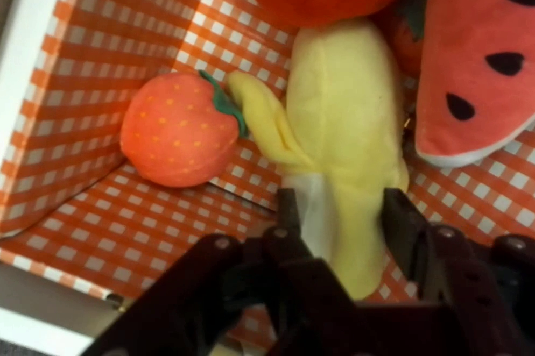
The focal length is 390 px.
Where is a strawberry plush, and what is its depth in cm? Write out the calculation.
Pixel: (180, 129)
Edge pixels: (134, 166), (226, 94)
Apparent span = sqrt((226 - 134)^2 + (166 - 94)^2) = 117 px
Real span ≈ 5.4 cm
Distance = focal length * real span / apparent span = 390 * 5.4 / 117 = 18.0 cm
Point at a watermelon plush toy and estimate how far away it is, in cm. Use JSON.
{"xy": [500, 77], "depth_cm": 13.2}
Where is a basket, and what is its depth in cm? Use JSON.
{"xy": [74, 119], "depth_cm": 13.8}
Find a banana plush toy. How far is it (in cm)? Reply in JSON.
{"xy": [349, 114], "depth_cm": 16.6}
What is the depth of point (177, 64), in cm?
21.2
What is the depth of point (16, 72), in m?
0.12
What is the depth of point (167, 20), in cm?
17.4
